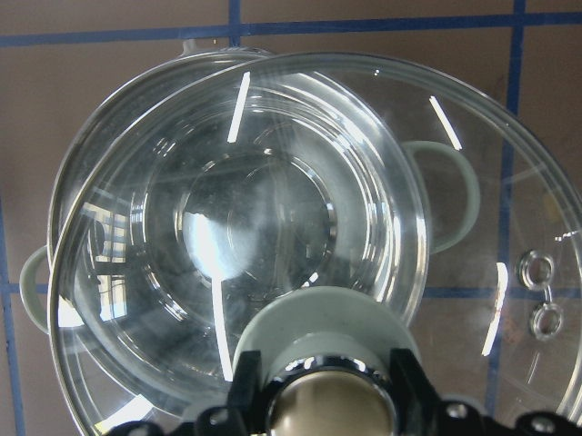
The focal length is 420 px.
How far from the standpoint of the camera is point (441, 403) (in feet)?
0.37

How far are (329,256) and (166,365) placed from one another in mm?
115

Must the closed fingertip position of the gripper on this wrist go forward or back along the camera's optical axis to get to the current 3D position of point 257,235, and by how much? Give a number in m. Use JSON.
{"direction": "forward", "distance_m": 0.094}

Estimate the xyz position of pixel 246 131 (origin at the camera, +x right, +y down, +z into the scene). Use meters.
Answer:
(-0.026, -0.045, 0.223)

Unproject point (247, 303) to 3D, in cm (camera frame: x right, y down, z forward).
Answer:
(-3.1, 5.7, 27.0)

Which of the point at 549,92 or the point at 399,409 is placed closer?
the point at 399,409

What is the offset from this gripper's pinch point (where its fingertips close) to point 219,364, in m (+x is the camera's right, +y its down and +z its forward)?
(-0.057, 0.030, 0.094)

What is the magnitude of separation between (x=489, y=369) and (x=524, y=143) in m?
0.28

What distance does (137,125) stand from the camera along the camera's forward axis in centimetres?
18.9

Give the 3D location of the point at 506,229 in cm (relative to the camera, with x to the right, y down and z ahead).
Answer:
(18.0, 1.2, 36.0)

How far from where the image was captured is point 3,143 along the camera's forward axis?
15.68 inches

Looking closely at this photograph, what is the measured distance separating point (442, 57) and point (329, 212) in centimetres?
19.7

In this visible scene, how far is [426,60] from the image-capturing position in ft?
1.18

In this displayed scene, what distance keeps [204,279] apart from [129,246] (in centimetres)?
5.1

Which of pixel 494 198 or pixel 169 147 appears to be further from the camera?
pixel 494 198

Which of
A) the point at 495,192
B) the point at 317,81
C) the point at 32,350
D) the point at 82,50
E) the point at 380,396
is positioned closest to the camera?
the point at 380,396

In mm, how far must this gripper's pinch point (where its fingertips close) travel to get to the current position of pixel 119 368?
115

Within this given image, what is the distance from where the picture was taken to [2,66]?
0.39 metres

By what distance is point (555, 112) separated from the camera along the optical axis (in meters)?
0.36

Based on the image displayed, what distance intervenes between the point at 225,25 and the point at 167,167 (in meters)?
0.21

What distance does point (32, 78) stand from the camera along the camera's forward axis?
1.273 feet

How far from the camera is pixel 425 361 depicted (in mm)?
396

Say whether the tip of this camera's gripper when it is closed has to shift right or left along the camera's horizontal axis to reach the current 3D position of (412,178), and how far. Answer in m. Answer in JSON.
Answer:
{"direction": "right", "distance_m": 0.053}

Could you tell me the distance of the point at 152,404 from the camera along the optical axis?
0.719ft

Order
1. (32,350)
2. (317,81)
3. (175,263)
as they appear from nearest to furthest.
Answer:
(317,81) < (175,263) < (32,350)

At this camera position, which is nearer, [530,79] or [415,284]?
[415,284]

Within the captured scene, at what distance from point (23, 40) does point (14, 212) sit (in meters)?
0.16
